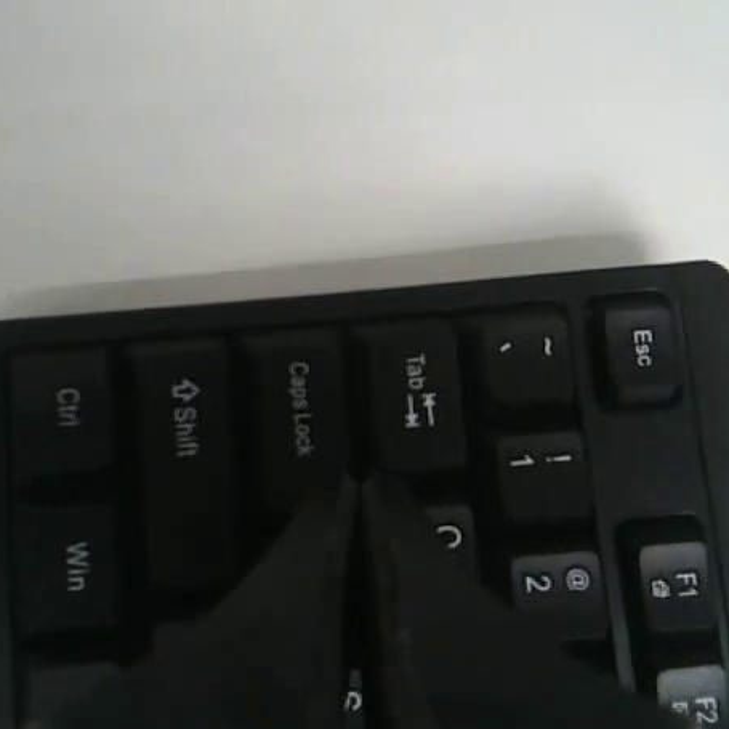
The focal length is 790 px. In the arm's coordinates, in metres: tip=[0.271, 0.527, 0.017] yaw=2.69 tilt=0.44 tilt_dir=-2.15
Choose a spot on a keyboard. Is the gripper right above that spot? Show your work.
Keyboard: pixel (119, 457)
Spot straight below the gripper: (346, 547)
Offset right in the image ≈ -0.037 m
Offset up in the image ≈ 0.017 m
Image right, in the arm's axes = (cos(yaw), sin(yaw)) = (cos(2.69), sin(2.69)) = (-0.900, 0.436)
Image up, in the arm's axes = (-sin(yaw), cos(yaw)) = (-0.436, -0.900)
Move = offset right * image right + offset up * image up = -0.037 * (-0.900, 0.436) + 0.017 * (-0.436, -0.900) = (0.026, -0.031) m
New position = tip + move = (0.271, 0.527) + (0.026, -0.031) = (0.297, 0.496) m
Distance to move = sqrt(0.026^2 + (-0.031)^2) = 0.040 m
Lined up (within 0.02 m)? 0.040 >= 0.02, so no
